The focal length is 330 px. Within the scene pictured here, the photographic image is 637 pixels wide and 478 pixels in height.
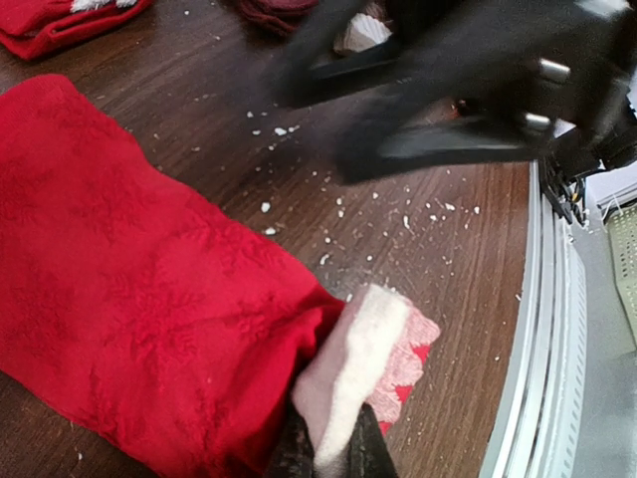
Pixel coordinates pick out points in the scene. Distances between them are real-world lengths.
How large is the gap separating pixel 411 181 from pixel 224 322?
0.130m

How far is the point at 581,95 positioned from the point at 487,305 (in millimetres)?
140

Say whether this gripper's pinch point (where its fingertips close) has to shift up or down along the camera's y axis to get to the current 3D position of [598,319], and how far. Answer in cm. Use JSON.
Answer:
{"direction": "down", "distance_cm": 3.4}

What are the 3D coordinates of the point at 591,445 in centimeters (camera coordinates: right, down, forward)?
(25.8, 19.2, 21.7)

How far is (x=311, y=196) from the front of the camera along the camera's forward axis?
134mm

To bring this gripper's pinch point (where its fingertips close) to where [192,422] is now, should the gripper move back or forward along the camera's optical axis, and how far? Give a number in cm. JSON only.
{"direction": "back", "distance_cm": 2.3}

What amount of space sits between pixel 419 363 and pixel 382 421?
0.84 inches

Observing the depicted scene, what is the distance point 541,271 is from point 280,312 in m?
0.246

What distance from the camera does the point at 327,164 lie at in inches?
5.73

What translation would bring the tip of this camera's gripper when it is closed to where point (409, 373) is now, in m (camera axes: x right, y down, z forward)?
(0.024, -0.014, 0.002)

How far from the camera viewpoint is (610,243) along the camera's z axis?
1.638 ft

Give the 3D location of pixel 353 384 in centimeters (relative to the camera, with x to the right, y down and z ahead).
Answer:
(0.7, 3.4, 7.9)

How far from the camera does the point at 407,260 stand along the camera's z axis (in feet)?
0.503

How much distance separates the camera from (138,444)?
0.063 meters

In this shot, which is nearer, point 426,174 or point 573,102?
point 573,102

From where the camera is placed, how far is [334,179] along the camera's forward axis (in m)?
0.145

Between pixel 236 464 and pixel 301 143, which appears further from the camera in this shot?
pixel 301 143

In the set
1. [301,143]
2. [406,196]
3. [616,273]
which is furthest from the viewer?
[616,273]

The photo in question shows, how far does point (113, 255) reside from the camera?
7.6cm

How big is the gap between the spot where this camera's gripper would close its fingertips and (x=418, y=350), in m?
0.035

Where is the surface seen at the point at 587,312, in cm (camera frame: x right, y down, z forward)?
(28.7, 7.0, 28.8)

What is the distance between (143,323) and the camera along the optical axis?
0.246 feet

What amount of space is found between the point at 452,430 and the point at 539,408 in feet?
0.339

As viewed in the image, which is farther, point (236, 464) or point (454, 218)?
point (454, 218)

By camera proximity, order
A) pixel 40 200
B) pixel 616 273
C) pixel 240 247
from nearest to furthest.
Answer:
1. pixel 40 200
2. pixel 240 247
3. pixel 616 273

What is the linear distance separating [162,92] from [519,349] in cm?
24.0

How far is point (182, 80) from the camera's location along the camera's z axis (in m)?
0.118
